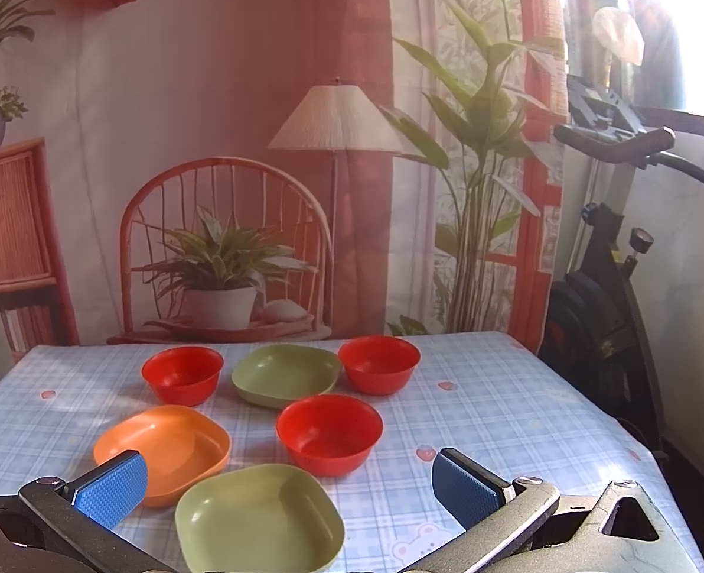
1. How much distance separates the camera from the spot at <509, 101> in centimetres? A rough figure will do.
80
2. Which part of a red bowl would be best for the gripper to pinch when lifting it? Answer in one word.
Rim
3. Need depth of the checked tablecloth @ <487, 408> from the camera. Use centimetres. A rough figure will do.
59
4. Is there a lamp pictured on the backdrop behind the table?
Yes, a lamp with a pale shade is pictured there.
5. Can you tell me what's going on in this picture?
A two-fingered gripper faces a table with a blue checked cloth holding red bowls and green and orange dishes, with a backdrop showing a chair, lamp and plants behind it and an exercise bike to the right.
